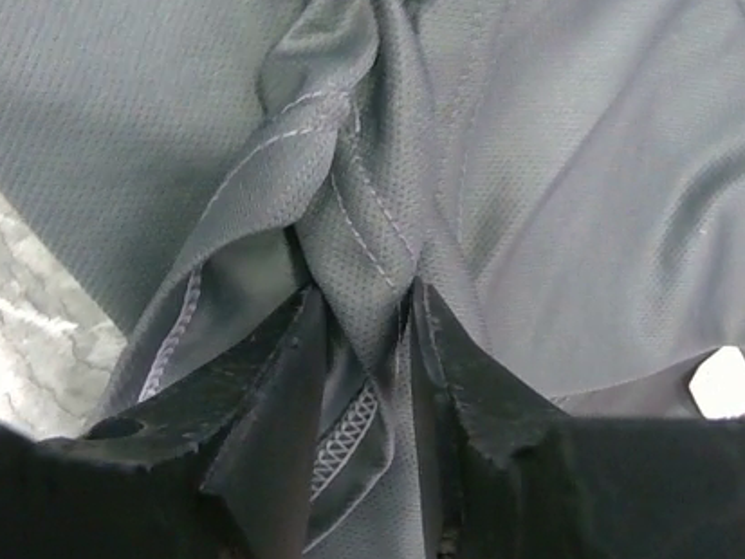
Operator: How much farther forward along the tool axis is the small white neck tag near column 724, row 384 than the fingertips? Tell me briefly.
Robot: I'd say 0.024m.
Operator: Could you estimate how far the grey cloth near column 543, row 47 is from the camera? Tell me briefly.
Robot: Its depth is about 0.152m.
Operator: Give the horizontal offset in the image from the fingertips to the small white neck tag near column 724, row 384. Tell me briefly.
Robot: Probably 0.115m right.
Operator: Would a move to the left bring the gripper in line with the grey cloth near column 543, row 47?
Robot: Nope
